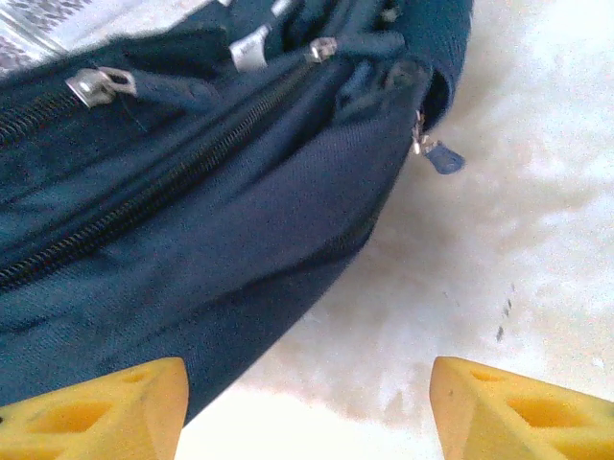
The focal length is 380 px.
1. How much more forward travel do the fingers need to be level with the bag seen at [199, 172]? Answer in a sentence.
The approach-axis offset between the TCP and the bag is 2.9 inches.
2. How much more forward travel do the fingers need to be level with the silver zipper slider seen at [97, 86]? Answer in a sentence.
The approach-axis offset between the TCP and the silver zipper slider seen at [97, 86] is 3.6 inches.
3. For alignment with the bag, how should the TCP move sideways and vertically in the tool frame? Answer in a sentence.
Aiming the tool tip at the bag without moving forward requires 1.7 inches left and 1.2 inches up.
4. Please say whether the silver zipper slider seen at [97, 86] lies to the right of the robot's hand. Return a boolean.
False
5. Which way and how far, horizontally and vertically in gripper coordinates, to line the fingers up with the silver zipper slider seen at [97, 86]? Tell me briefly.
Shift 3.3 inches left and 2.4 inches up.
